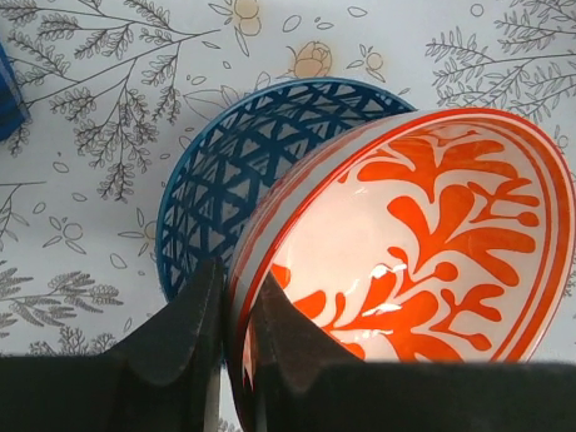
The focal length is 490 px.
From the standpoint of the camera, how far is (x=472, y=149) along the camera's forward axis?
15.3 cm

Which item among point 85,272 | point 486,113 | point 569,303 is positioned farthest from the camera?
point 569,303

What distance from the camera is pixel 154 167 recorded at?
0.710ft

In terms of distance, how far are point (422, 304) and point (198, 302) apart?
0.342ft

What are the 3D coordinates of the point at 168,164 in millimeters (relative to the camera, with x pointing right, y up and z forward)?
(-54, 23, 218)

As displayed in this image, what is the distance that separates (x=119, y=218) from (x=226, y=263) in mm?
93

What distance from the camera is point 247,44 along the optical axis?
215 millimetres

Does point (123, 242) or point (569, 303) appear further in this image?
point (569, 303)

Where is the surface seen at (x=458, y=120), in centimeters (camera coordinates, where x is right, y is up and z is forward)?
(4.4, 2.5, 13.2)

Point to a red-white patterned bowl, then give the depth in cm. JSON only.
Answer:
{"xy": [413, 234], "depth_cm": 17.7}

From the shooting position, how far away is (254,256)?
11.5cm

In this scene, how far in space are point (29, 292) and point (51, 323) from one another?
0.02 meters

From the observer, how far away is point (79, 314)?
22.2cm

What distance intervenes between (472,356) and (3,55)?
0.663 feet

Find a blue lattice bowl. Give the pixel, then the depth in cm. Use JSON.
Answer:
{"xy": [226, 172], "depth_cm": 15.3}

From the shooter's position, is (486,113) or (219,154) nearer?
(486,113)

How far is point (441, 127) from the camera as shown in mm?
141

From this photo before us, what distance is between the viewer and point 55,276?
21.5 centimetres

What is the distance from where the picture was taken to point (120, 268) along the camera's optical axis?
222 millimetres
